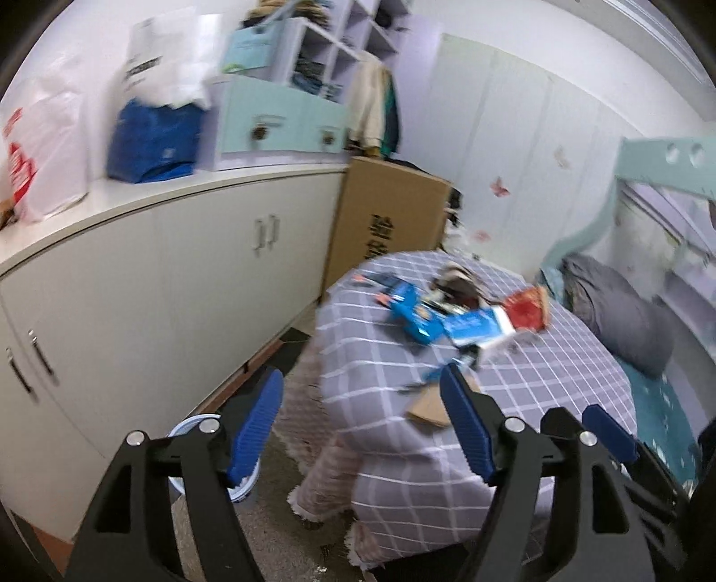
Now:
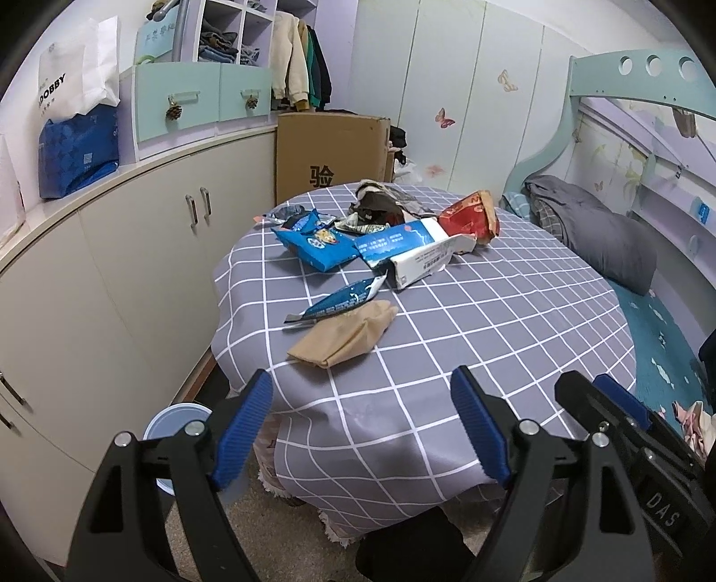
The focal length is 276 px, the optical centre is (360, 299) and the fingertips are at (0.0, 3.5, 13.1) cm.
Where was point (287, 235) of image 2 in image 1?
[399, 308]
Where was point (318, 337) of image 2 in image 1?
[432, 402]
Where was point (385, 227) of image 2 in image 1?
[466, 310]
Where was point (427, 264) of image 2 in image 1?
[495, 348]
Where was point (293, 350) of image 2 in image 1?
[414, 410]
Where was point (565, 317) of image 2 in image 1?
[587, 401]
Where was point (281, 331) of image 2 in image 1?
[396, 391]
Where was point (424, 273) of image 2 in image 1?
[492, 355]
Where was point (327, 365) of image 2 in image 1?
[442, 424]
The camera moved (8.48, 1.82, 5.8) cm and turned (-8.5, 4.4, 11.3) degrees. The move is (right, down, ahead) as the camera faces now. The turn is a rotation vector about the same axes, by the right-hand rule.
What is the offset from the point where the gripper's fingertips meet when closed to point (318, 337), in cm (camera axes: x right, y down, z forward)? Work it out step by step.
In image 1: (432, 402)
Lens distortion: too large to triangulate
Estimated depth: about 18.1 cm
Right of the camera = (x - centre x) * depth / focal length = (318 - 360) * 18.1 / 276 = -2.8 cm
Down from the camera = (y - centre y) * depth / focal length = (337 - 299) * 18.1 / 276 = 2.5 cm
Offset = (right, down, depth) - fingertips = (-2.8, 2.5, 18.1) - (0.0, 3.5, 13.1) = (-2.8, -1.0, 5.0) cm
If I closed now, would that point be between the fingertips? no
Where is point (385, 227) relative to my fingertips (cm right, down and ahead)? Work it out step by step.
In image 1: (466, 310)
Lens distortion: too large to triangulate
Estimated depth: about 32.1 cm
Right of the camera: about 3.0 cm
Down from the camera: about -8.6 cm
Offset = (right, down, depth) - fingertips = (3.0, -8.6, 32.1) - (0.0, 3.5, 13.1) = (3.0, -12.1, 19.0) cm
If I closed now, would that point be between the fingertips? no
